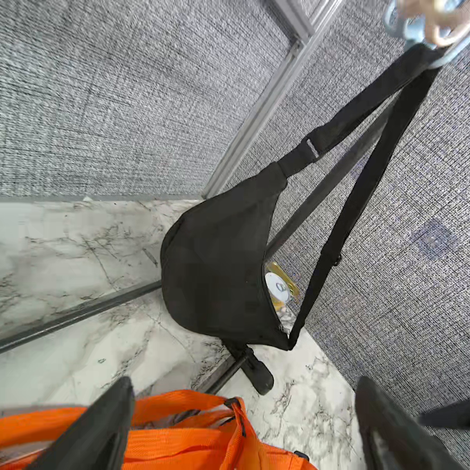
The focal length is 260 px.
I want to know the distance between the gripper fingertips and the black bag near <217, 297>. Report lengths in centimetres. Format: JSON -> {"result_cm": 22.9}
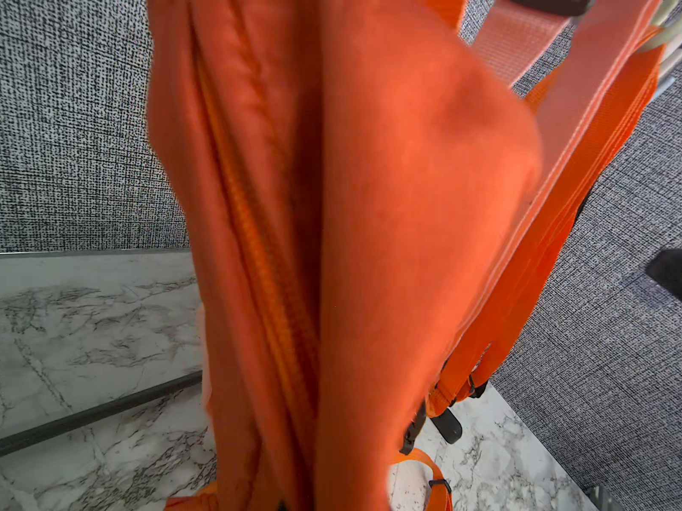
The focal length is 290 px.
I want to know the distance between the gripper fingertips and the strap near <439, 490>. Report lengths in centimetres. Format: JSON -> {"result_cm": 40.6}
